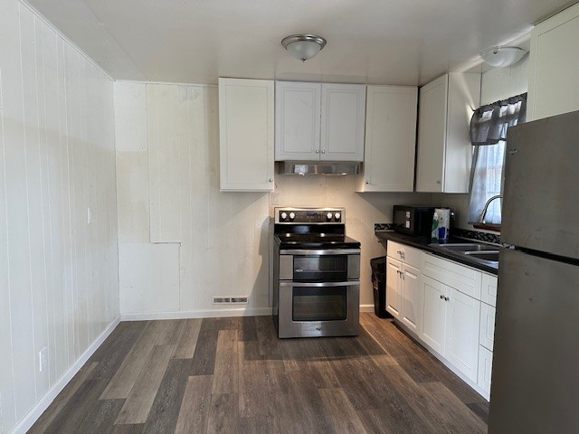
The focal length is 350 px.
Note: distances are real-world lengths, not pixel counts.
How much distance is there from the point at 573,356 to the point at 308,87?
2.81m

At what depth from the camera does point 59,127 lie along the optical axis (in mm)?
2312

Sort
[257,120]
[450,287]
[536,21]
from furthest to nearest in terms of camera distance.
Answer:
1. [257,120]
2. [450,287]
3. [536,21]

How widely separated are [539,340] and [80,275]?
9.25 ft

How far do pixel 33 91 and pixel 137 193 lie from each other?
1.56 m

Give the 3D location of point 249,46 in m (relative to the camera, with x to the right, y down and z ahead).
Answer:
(-0.29, -1.22, 2.53)

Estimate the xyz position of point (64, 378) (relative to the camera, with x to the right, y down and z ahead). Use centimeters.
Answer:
(-150, 108, 237)

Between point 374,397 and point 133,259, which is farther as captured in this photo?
point 133,259

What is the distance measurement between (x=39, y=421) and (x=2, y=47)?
2027mm

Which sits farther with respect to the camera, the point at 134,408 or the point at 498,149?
the point at 498,149

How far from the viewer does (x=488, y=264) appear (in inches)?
85.7

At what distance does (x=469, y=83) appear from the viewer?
3.05 metres

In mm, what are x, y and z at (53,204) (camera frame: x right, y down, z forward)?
(-1490, -77, 2238)

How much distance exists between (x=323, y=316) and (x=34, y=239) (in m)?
2.27

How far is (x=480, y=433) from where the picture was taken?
1967 mm

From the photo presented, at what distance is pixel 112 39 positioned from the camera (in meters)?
2.43

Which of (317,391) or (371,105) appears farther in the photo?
(371,105)

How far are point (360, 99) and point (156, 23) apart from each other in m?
1.94

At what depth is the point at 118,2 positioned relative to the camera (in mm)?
1931

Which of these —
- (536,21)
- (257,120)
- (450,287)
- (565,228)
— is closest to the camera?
(565,228)

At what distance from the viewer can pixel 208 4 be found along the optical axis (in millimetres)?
1945

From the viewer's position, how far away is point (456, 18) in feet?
6.88

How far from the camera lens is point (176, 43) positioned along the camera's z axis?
8.14ft
